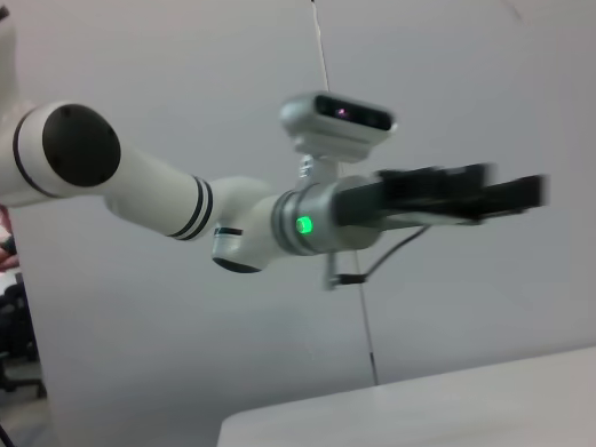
Question: what depth is point (110, 400) at
[A] 34 inches [B] 155 inches [C] 72 inches
Answer: [A] 34 inches

Question: please estimate depth for point (351, 415)
[A] 30 inches [B] 47 inches
Answer: [A] 30 inches

Question: What depth does the camera see point (104, 385) at?
[A] 13 inches [B] 21 inches [C] 34 inches
Answer: [C] 34 inches

Question: Please tell me whether point (50, 302) or point (14, 361) is farther from the camera.
[A] point (50, 302) [B] point (14, 361)
Answer: [B] point (14, 361)

Question: Say whether point (196, 133) is located less than 70 inches from the camera that shot this.
[A] No [B] Yes
Answer: [B] Yes

Question: Let me know the depth of point (143, 369).
[A] 70 inches [B] 145 inches [C] 34 inches
Answer: [C] 34 inches

